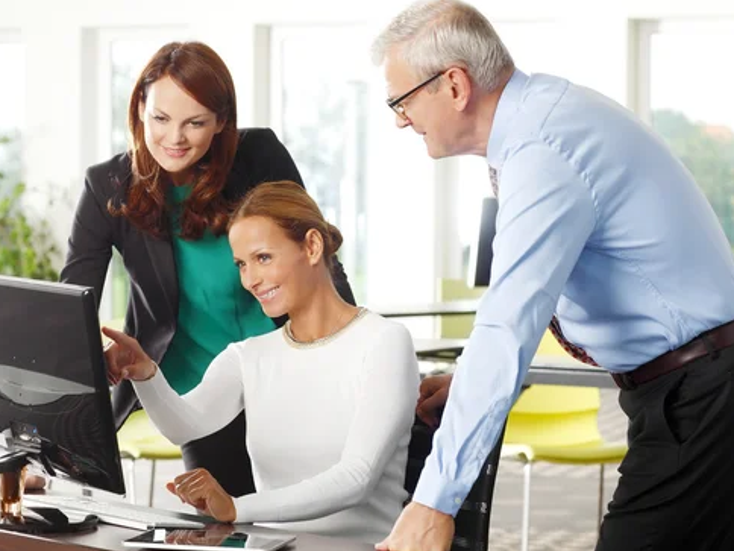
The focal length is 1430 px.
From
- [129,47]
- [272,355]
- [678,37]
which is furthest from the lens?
[129,47]

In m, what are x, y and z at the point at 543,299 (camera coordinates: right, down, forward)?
(0.23, 0.03, 1.89)

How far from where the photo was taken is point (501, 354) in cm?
186

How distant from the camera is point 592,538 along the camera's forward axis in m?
5.02

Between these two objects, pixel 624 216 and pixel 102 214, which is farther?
pixel 102 214

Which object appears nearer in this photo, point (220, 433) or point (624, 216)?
point (624, 216)

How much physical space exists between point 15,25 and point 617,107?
788 cm

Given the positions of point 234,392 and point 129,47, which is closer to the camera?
point 234,392

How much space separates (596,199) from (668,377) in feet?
0.99

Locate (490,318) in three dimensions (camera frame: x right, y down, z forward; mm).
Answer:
(163, 56, 1882)

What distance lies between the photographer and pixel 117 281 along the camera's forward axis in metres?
9.40

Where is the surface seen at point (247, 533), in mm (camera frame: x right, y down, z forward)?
(-164, 356, 1972)

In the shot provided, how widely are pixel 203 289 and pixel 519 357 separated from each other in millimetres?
1149

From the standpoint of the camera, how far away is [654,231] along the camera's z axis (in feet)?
6.64

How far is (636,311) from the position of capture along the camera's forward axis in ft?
6.82

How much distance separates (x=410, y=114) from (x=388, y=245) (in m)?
6.57

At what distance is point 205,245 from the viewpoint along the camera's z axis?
9.37ft

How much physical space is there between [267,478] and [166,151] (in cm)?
64

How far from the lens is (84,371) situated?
193 cm

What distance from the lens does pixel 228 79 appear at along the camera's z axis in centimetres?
270

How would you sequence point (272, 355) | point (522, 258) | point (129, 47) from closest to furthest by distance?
point (522, 258), point (272, 355), point (129, 47)

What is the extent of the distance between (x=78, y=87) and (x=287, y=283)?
7055 millimetres

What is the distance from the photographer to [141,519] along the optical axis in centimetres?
207
